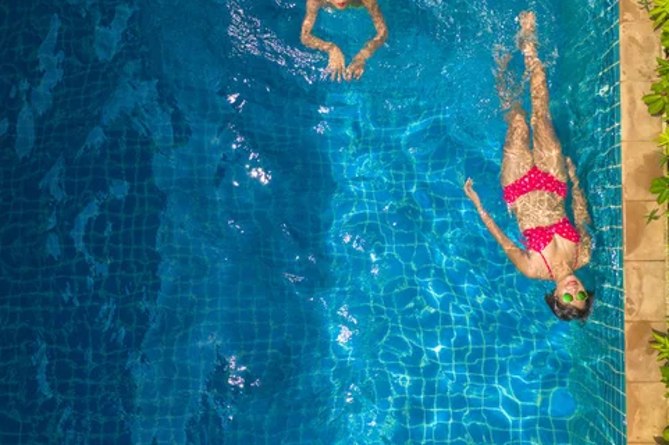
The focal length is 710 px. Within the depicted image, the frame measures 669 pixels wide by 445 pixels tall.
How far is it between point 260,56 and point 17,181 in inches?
83.3

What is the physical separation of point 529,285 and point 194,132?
2.83m

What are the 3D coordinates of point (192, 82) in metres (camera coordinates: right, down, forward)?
(-1.10, -1.09, 5.52)

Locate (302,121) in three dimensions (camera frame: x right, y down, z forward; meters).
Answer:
(-0.25, -0.79, 5.55)

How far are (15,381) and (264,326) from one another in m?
1.90

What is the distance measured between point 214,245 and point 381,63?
6.26ft

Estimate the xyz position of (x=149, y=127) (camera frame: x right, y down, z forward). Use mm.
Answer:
(-1427, -735, 5482)

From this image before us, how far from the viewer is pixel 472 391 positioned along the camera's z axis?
210 inches

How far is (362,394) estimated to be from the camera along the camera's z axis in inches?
210

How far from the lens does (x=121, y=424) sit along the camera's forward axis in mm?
5232

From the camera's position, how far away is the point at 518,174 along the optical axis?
5103 millimetres

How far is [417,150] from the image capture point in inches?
217

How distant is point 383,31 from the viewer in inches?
211

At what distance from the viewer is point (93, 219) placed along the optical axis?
5.41 m

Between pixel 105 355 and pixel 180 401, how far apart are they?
2.16 feet

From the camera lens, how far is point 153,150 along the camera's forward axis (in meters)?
5.45

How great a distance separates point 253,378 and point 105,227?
161 cm

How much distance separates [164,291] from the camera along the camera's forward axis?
5.34 metres

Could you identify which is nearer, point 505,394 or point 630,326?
point 630,326

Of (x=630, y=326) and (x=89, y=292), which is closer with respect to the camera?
(x=630, y=326)
